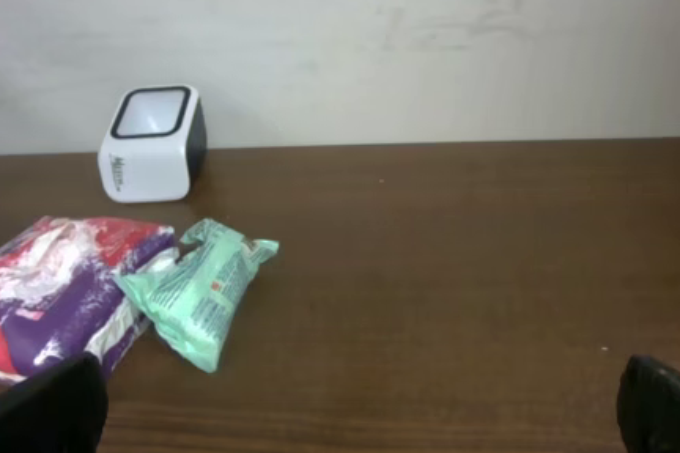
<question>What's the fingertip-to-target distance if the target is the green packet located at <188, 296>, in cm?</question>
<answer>The gap is 26 centimetres.</answer>
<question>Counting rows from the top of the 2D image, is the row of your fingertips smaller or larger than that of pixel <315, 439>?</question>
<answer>The row number is smaller for the fingertips.</answer>
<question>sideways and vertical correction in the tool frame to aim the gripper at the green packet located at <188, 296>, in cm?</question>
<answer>The gripper should go 11 centimetres left and 13 centimetres down.</answer>
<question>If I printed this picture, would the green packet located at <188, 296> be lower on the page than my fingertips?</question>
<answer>No.</answer>
